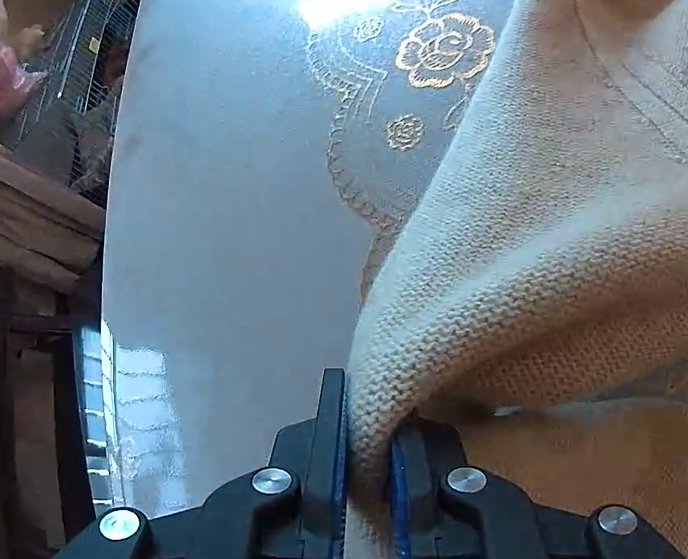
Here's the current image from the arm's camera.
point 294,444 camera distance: 0.101m
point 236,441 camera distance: 0.269m
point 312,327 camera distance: 0.270m
